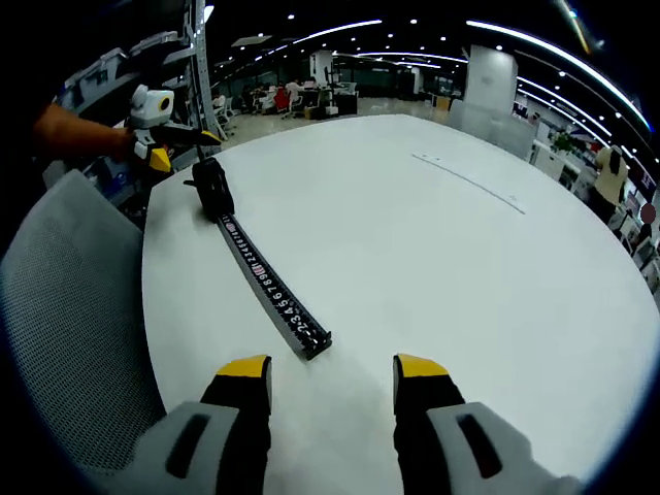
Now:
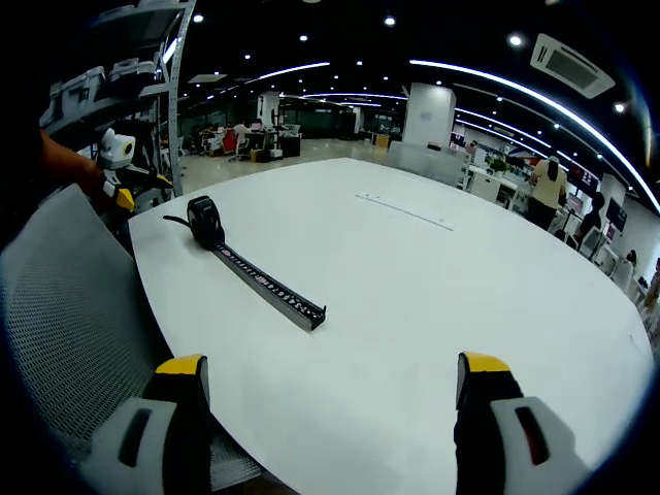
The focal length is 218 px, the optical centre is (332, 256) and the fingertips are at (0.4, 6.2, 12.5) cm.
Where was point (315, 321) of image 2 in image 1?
[314, 349]
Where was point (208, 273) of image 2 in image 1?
[209, 253]
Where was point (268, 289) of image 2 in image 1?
[263, 286]
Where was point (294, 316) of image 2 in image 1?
[288, 334]
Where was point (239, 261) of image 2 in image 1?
[242, 240]
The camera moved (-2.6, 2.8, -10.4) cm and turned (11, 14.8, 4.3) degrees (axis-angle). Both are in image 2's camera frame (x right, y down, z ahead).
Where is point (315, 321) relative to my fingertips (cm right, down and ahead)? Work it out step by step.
In image 1: (314, 349)
Lens distortion: small
With the camera's turn undone = (314, 349) rotated by (-11, -14.8, -4.3) degrees = (259, 415)
Disparity in y = 415 - 321 = 94 px
Pixels from centre = 415 - 256 = 159 px
Depth = (focal length * move down - pixels from centre * move ahead) / disparity = (218 * 2.8 - 159 * (-10.4)) / 94 = (610.4 - (-1653.6)) / 94 = 2264 / 94 = 24.1 cm
Right of the camera: about -2.0 cm
Down from the camera: about 7.5 cm
From the fingertips = (right, down, depth) - fingertips = (-2.0, 7.5, 24.1) - (0.4, 6.2, 12.5) = (-2.4, 1.3, 11.6) cm
Between the fingers? no
